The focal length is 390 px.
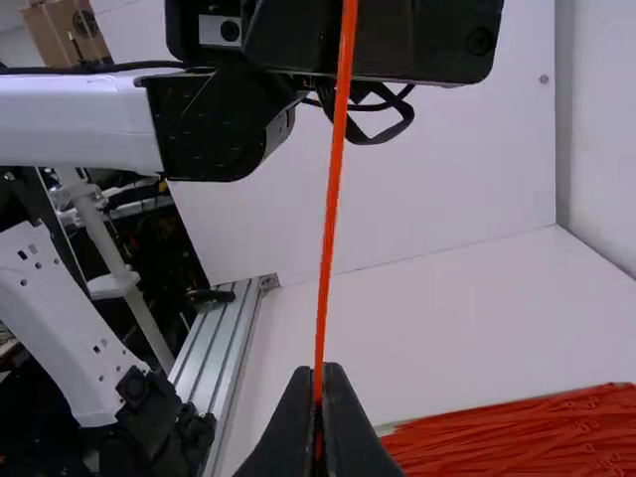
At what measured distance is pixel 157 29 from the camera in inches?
26.53

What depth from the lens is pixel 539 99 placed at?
0.724 meters

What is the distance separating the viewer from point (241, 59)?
0.129 metres

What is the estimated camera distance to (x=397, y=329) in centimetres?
66.4

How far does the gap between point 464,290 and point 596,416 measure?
30.1 cm

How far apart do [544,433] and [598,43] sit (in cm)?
59.9

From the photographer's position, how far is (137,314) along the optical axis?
1.186 meters

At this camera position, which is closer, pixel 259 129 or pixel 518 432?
pixel 259 129

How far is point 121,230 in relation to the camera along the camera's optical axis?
1805 mm

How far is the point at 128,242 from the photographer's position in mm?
1825

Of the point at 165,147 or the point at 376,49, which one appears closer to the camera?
the point at 376,49

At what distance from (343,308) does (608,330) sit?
420mm

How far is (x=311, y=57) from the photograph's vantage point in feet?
0.343

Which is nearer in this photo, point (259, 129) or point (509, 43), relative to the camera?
point (259, 129)

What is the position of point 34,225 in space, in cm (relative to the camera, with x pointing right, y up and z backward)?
(-24.6, 1.6, -33.3)

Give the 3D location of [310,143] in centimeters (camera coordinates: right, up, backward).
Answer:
(-1.7, 19.3, -75.6)

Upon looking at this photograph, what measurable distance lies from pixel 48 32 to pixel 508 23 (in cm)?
274.2
